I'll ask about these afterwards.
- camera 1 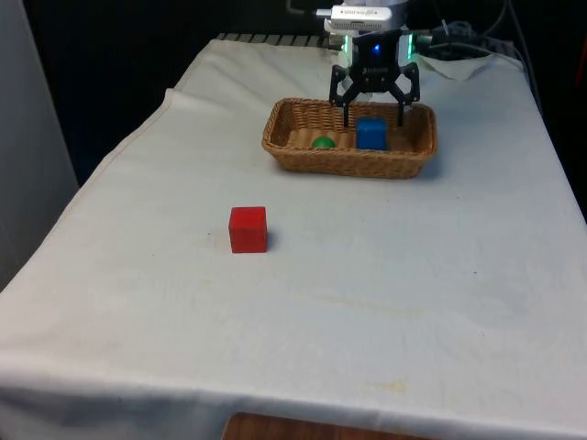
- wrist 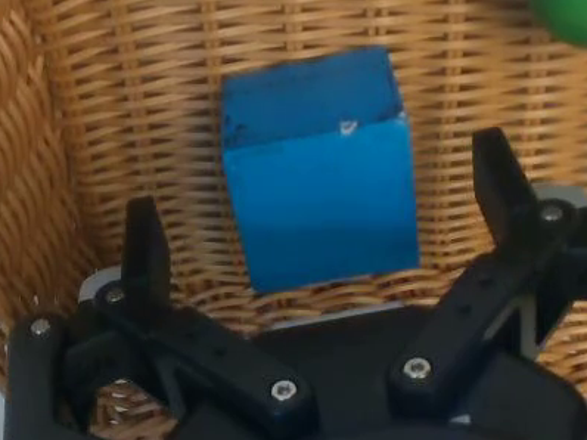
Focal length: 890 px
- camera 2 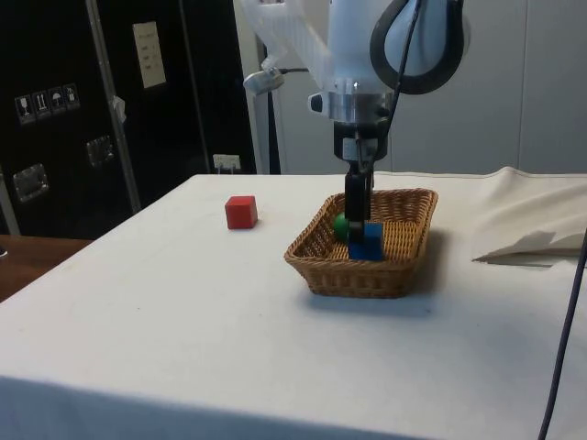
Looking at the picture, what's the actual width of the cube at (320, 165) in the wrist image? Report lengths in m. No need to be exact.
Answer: 0.05m
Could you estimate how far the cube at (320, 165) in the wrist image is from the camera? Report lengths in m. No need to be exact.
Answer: 0.23m
